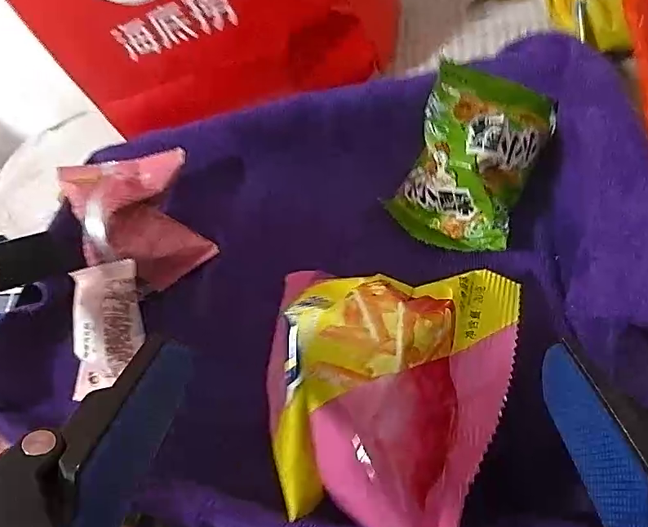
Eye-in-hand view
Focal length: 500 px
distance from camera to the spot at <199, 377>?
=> It's 23.0 cm away.
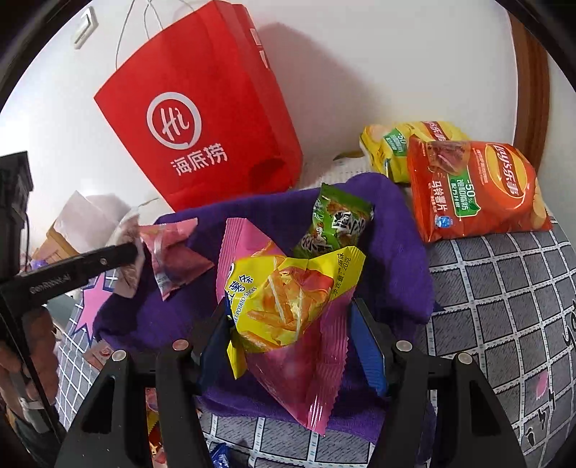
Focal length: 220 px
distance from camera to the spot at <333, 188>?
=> It's 16.9 cm away.
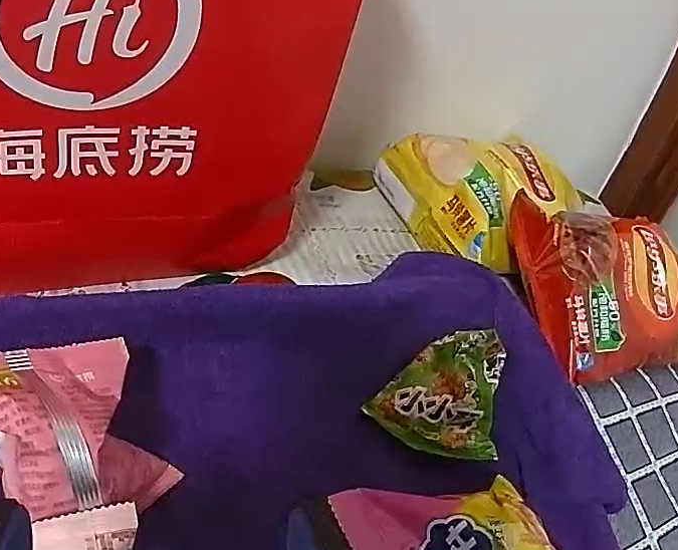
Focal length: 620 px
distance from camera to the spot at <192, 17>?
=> It's 21.7 cm away.
